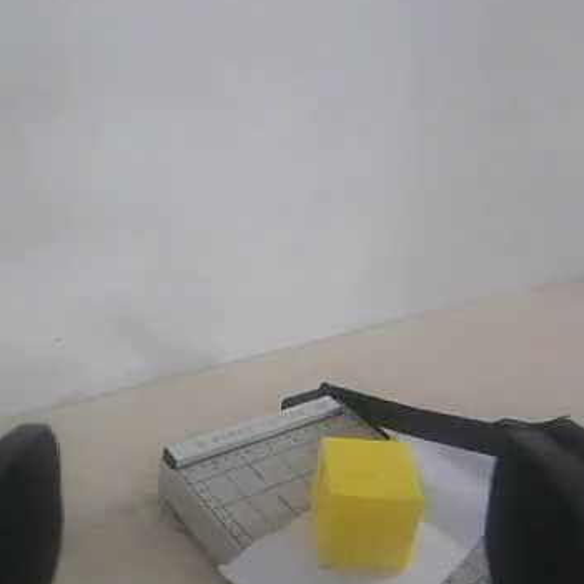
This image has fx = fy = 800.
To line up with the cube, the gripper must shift right.
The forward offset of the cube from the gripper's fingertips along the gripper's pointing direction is 0.333 meters.
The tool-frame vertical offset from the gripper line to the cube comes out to 0.231 meters down.
